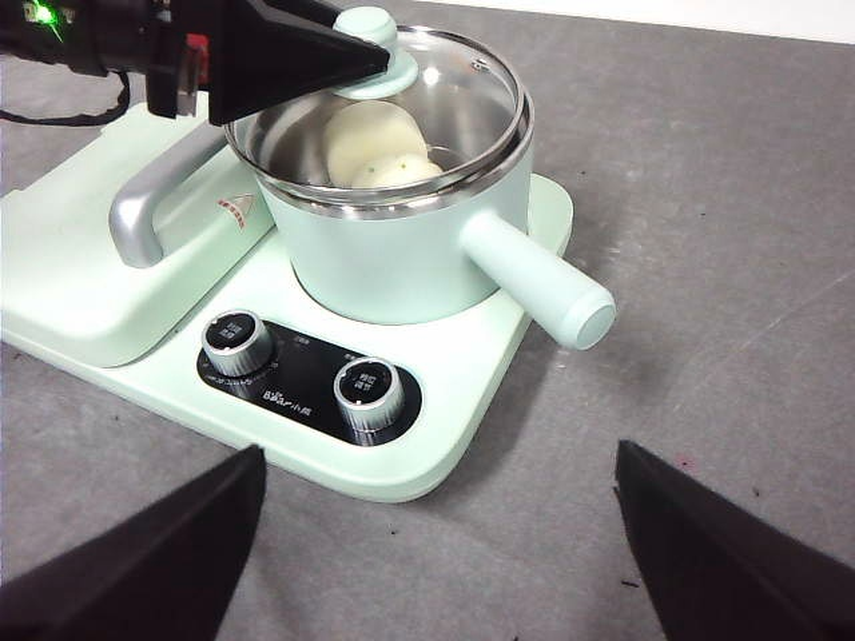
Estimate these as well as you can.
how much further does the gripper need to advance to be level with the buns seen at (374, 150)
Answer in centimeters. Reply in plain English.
The along-axis distance from the fingertips to the buns seen at (374, 150) works out to 26.5 centimeters.
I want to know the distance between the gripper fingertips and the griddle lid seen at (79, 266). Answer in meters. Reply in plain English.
Straight-line range from the fingertips to the griddle lid seen at (79, 266): 0.317 meters.
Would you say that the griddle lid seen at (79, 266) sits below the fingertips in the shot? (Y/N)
N.
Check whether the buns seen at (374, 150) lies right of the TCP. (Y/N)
N
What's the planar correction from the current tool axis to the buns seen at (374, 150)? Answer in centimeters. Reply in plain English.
To line the gripper up with the buns seen at (374, 150) in its own frame, it should move 3.8 centimeters left and 3.6 centimeters up.
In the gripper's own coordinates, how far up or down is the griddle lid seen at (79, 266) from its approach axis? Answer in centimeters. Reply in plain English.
The up/down move of the end effector in its own frame that lines it up with the griddle lid seen at (79, 266) is 2.7 centimeters down.
